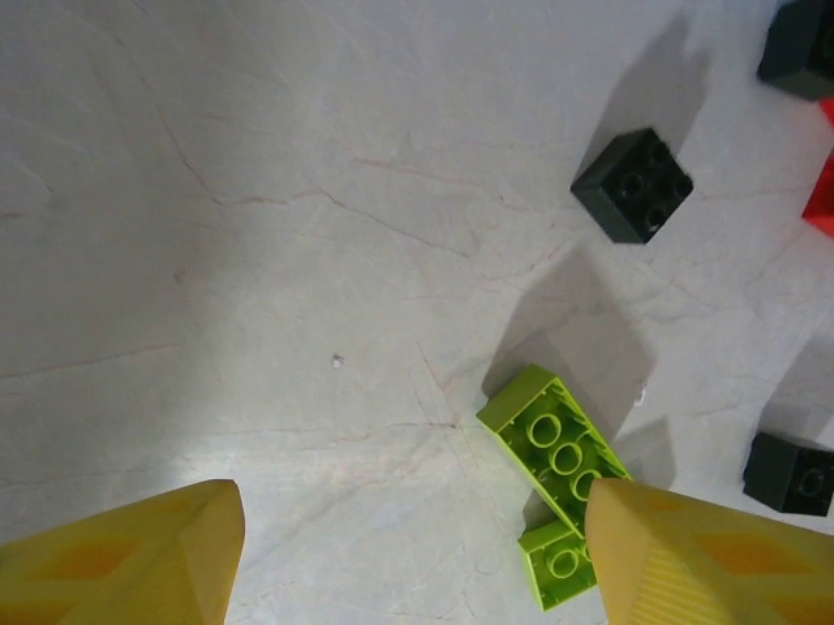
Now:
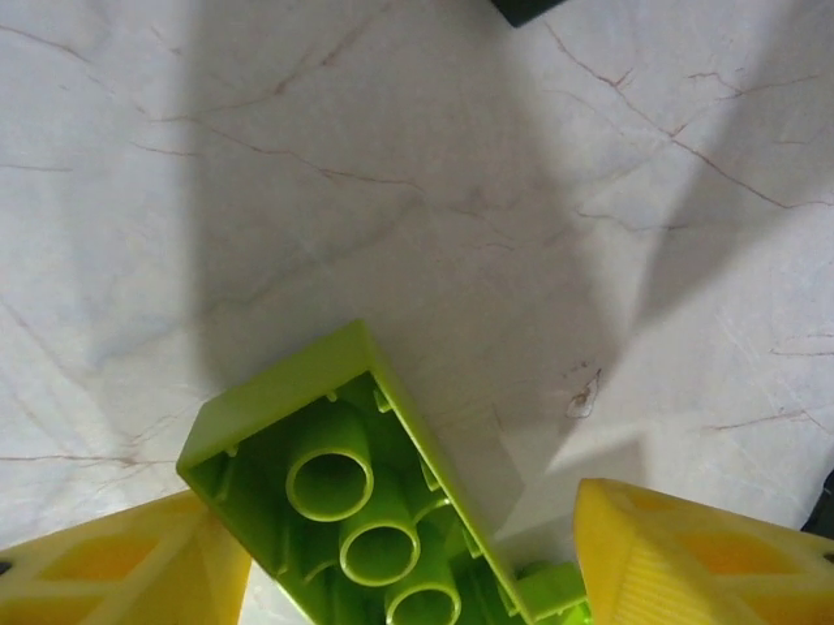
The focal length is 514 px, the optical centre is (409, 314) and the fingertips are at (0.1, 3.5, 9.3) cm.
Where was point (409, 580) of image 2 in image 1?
[583, 471]
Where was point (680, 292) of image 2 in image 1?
[678, 347]
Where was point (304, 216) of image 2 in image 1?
[535, 315]
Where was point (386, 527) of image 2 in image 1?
[567, 445]
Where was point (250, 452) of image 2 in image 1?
[514, 416]
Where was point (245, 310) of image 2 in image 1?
[509, 353]
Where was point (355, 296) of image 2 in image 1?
[551, 348]
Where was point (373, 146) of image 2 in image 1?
[562, 287]
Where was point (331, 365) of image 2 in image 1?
[542, 378]
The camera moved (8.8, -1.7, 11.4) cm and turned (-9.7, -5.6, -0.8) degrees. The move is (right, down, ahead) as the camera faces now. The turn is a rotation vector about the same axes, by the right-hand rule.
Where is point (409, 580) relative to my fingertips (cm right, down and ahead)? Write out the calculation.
Same point in image 1: (583, 471)
Lens distortion: small
Without the rotation = (583, 471) rotated by (9.7, 5.6, 0.8) degrees = (632, 386)
Disparity in x = 632 − 409 = 223 px
Pixels from centre = 632 − 409 = 223 px
Depth = (focal length × move right − pixels from centre × move ahead) / disparity = (514 × 8.8 − 223 × 11.4) / 223 = (4523.2 − 2542.2) / 223 = 1981 / 223 = 8.9 cm
Right of the camera = (x − centre x) × depth / focal length = (409 − 409) × 8.9 / 514 = 0.0 cm
Down from the camera = (y − centre y) × depth / focal length = (580 − 314) × 8.9 / 514 = 4.6 cm
From the fingertips = (right, down, depth) − fingertips = (0.0, 4.6, 8.9) − (0.1, 3.5, 9.3) = (-0.1, 1.1, -0.4) cm
Between the fingers? yes
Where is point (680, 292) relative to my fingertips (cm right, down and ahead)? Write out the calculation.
Same point in image 1: (678, 347)
Lens distortion: small
Without the rotation = (678, 347) rotated by (9.7, 5.6, 0.8) degrees = (747, 263)
Disparity in x = 747 − 680 = 67 px
Pixels from centre = 747 − 409 = 338 px
Depth = (focal length × move right − pixels from centre × move ahead) / disparity = (514 × 8.8 − 338 × 11.4) / 67 = (4523.2 − 3853.2) / 67 = 670 / 67 = 10.0 cm
Right of the camera = (x − centre x) × depth / focal length = (680 − 409) × 10.0 / 514 = 5.3 cm
Down from the camera = (y − centre y) × depth / focal length = (292 − 314) × 10.0 / 514 = -0.4 cm
From the fingertips = (right, down, depth) − fingertips = (5.3, -0.4, 10.0) − (0.1, 3.5, 9.3) = (5.2, -3.9, 0.7) cm
Between the fingers? no
